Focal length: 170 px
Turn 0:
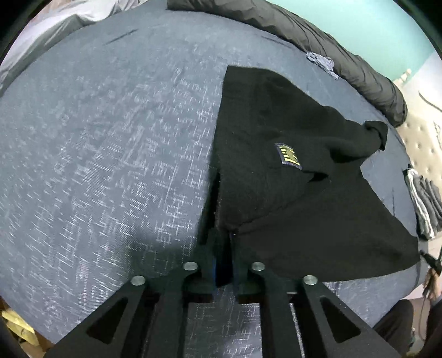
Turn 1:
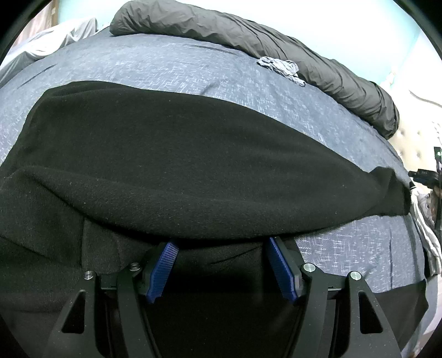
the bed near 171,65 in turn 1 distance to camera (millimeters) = 271
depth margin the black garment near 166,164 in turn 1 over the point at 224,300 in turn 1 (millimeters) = 25
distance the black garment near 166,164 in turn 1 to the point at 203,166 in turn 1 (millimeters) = 28
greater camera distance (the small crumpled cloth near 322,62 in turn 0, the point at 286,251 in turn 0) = small crumpled cloth near 322,62 in turn 0
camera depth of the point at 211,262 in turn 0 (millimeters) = 82
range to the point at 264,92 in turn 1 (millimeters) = 318
